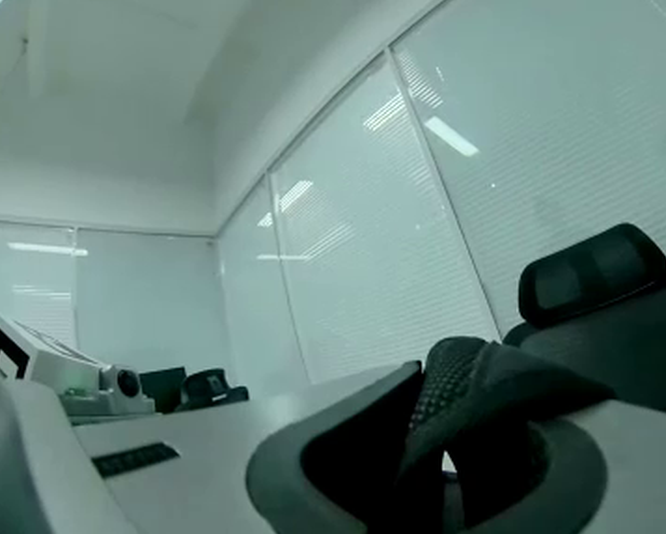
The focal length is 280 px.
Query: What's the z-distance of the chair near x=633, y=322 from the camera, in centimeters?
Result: The chair near x=633, y=322 sits about 38.7 centimeters away.
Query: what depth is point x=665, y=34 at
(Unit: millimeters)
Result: Depth: 271 millimeters.
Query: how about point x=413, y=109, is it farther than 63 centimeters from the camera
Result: Yes
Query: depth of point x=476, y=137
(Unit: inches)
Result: Approximately 33.2 inches.
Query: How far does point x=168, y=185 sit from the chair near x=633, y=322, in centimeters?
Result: ~348.3 centimeters
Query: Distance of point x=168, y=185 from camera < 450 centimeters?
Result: Yes
